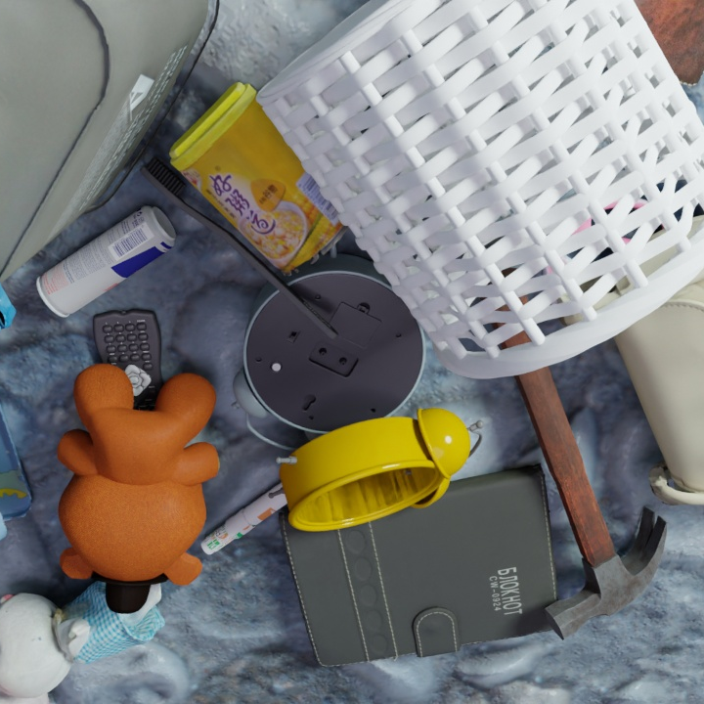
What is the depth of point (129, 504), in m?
0.58
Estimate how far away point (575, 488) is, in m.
0.65
